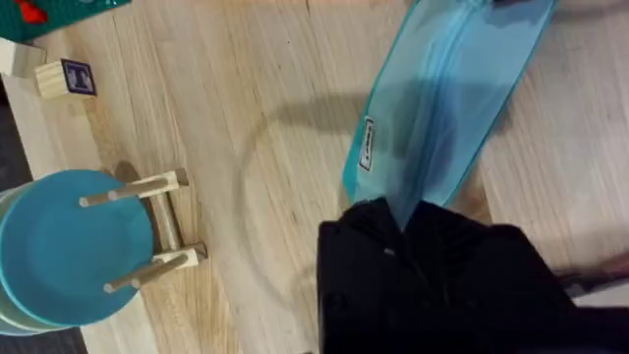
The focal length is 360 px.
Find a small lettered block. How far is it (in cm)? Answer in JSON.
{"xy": [76, 76], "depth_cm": 30.9}
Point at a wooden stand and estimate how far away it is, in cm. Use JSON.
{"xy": [170, 222], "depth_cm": 31.8}
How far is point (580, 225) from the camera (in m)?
0.245
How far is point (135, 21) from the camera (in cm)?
30.9
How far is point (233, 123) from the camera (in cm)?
29.9
